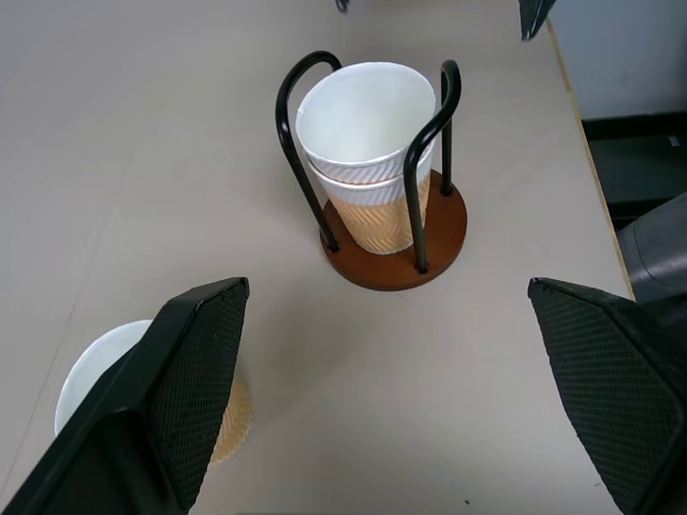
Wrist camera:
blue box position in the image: Not visible
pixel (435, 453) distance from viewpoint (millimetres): 239
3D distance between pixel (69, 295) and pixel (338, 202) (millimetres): 251
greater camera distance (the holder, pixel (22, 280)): pixel (22, 280)
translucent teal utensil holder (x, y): Can't see any translucent teal utensil holder
